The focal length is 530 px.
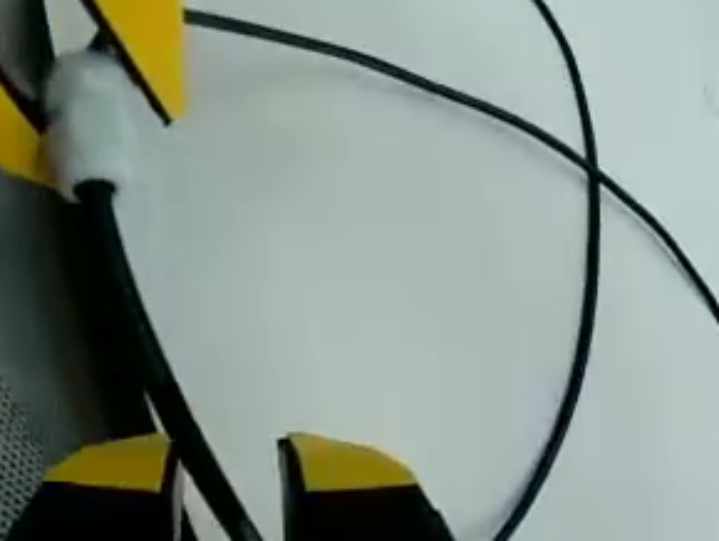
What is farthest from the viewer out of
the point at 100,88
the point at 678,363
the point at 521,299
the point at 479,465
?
the point at 678,363

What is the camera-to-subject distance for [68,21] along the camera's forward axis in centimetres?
21.7

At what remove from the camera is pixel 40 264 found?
0.18m

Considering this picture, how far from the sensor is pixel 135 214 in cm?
20.2

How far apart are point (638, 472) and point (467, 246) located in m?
0.17

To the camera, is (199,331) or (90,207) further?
(199,331)

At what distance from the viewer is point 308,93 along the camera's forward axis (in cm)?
25.3

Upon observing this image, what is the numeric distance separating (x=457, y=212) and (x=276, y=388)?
12.6 cm

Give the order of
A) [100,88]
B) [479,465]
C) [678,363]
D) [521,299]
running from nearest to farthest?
[100,88] < [479,465] < [521,299] < [678,363]

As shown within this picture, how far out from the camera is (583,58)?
0.36 meters

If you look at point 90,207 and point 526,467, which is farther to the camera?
point 526,467

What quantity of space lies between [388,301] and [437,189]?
2.65 inches

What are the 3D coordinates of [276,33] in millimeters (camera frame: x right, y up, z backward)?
(-41, 125, -255)

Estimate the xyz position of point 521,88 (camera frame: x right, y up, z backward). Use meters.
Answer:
(0.110, 0.113, -0.317)

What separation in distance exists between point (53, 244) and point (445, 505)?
20.2cm

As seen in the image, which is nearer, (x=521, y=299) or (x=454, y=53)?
(x=521, y=299)

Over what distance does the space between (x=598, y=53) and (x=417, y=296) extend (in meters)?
0.29

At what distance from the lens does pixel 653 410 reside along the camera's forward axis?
0.27 meters

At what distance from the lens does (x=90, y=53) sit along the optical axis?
0.300 feet

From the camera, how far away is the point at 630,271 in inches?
11.81

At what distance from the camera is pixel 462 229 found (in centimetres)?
26.0

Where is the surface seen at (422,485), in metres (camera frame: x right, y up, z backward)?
(0.030, -0.091, -0.211)

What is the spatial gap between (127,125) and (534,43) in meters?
0.33
